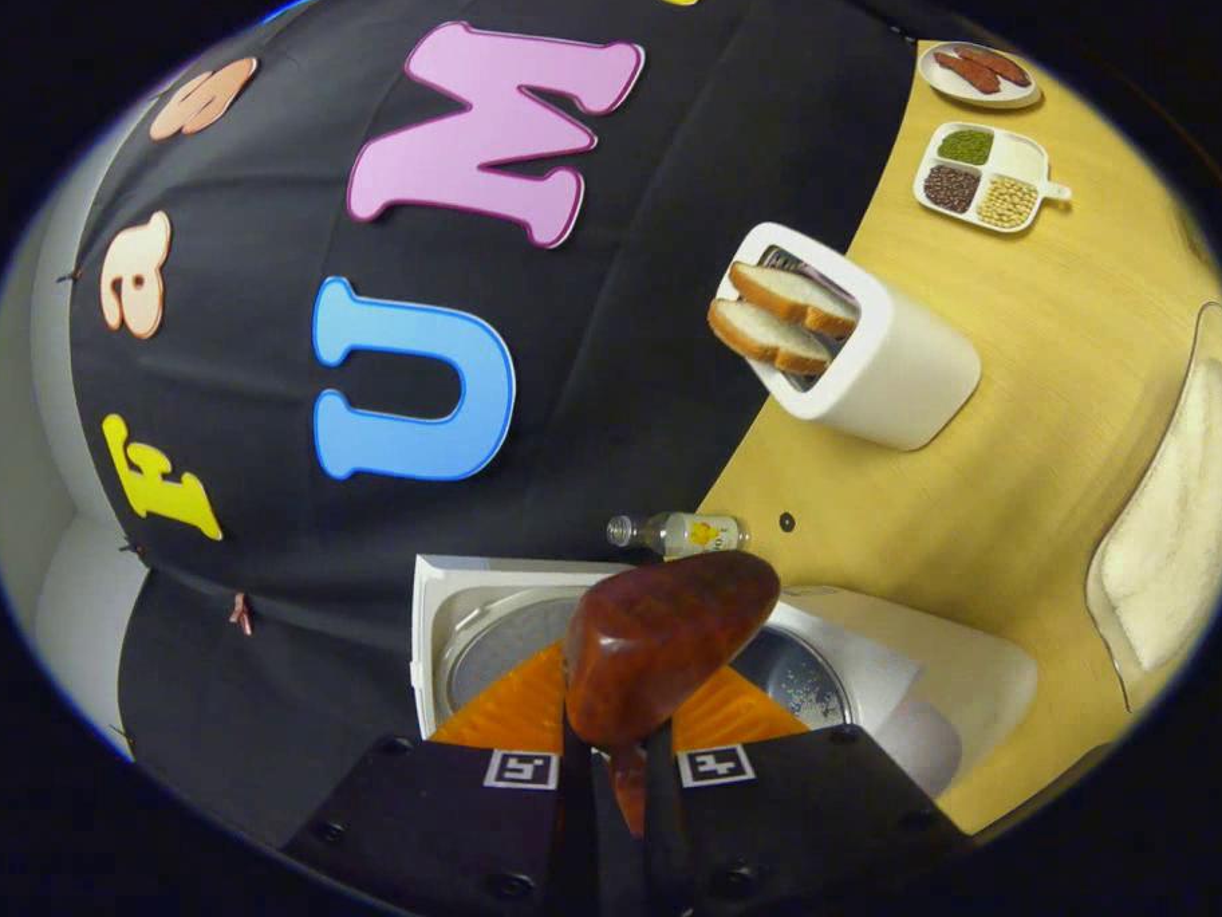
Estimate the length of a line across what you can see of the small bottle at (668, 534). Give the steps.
Real span ~ 18.7 cm
Opposite edges: (607, 534), (747, 534)
Apparent span = 747 - 607 = 140 px
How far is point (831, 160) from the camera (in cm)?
40.1
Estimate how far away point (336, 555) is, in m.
0.606
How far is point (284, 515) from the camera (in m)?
0.559
